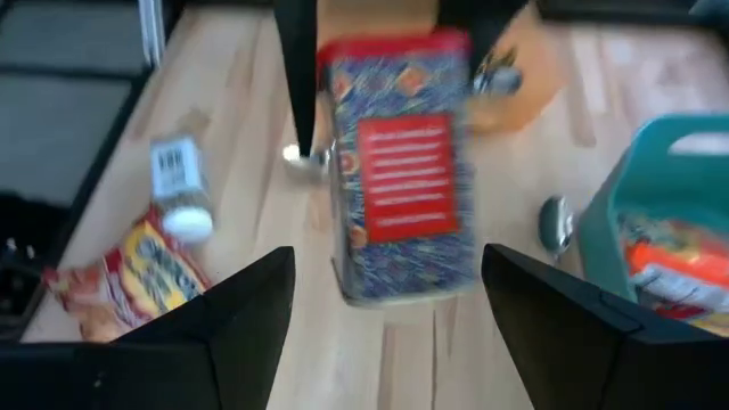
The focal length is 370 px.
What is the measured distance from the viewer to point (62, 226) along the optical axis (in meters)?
0.377

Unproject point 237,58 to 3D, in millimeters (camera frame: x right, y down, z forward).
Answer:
(-165, -190, 485)

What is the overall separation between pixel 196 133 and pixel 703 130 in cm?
48.1

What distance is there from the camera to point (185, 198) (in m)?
0.340

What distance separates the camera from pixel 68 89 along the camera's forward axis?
46.8cm

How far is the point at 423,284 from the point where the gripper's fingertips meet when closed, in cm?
1.3

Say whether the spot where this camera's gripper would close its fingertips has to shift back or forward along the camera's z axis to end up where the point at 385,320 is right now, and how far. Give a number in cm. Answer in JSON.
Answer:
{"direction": "forward", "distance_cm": 21.7}

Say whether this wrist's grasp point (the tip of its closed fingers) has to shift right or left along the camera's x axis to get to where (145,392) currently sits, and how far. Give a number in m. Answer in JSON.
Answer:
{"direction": "left", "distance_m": 0.037}

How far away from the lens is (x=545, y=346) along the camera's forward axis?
0.277ft

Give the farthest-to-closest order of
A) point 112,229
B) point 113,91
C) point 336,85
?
point 113,91
point 112,229
point 336,85

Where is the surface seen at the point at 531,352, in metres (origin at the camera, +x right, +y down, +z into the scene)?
(0.042, 0.037, 0.092)

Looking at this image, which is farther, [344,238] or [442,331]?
[442,331]

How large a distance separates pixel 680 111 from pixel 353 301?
0.504 metres

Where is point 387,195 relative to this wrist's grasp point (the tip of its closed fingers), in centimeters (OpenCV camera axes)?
(-0.3, -2.1, 0.4)

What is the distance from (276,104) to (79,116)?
0.241 meters

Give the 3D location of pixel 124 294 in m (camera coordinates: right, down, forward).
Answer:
(-0.196, 0.075, 0.302)

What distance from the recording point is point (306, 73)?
12.9 cm

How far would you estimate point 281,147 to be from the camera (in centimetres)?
41.7

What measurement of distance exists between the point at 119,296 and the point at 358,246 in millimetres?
282

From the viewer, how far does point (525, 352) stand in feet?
0.306

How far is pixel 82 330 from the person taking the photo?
11.48 inches

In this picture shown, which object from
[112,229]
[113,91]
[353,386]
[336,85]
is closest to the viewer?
[336,85]

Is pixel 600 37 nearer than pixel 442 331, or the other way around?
pixel 442 331

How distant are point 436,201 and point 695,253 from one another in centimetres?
24.5

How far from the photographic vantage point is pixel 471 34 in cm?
13.1

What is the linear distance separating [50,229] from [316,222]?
0.272 m
